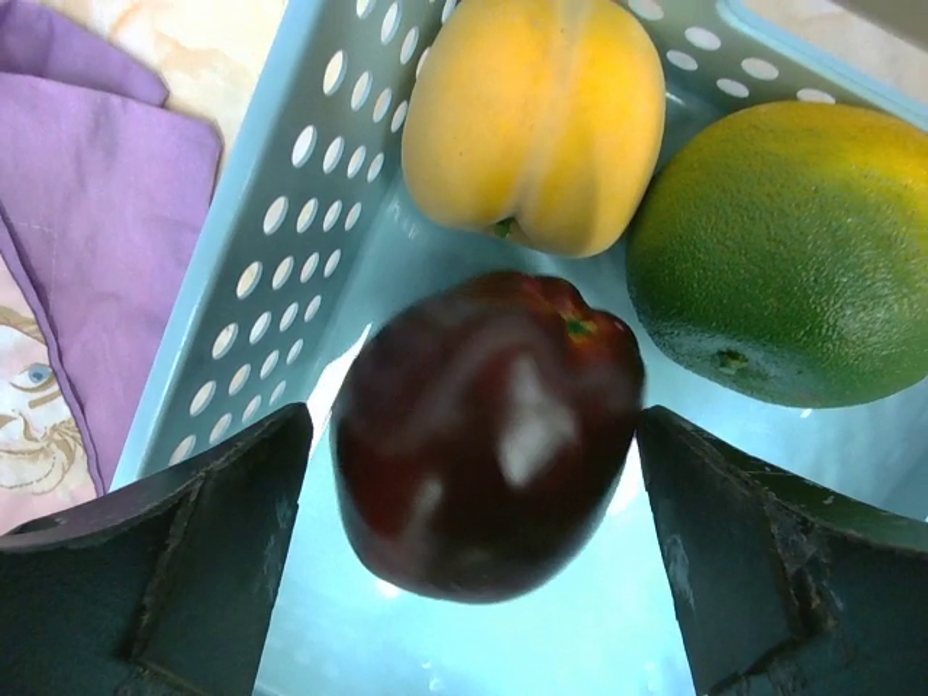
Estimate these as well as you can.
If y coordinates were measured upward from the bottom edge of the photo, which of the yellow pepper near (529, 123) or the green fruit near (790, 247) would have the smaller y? The green fruit
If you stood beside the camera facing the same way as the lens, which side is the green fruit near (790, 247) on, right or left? Right
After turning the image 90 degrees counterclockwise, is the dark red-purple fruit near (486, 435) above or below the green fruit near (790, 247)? Below
